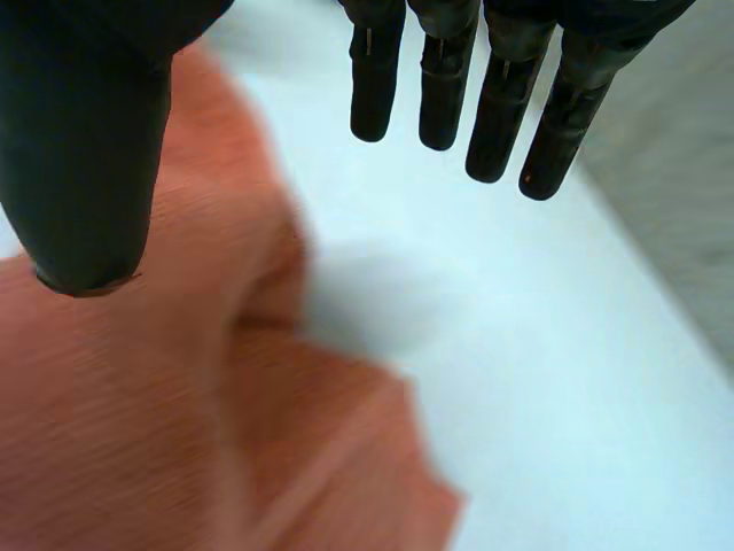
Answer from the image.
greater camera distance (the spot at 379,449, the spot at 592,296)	The spot at 592,296.
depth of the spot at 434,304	33cm.
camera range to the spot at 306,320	27cm.
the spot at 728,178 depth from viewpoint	53cm.
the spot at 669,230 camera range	59cm.
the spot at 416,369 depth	29cm.
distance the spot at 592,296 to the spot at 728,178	25cm.
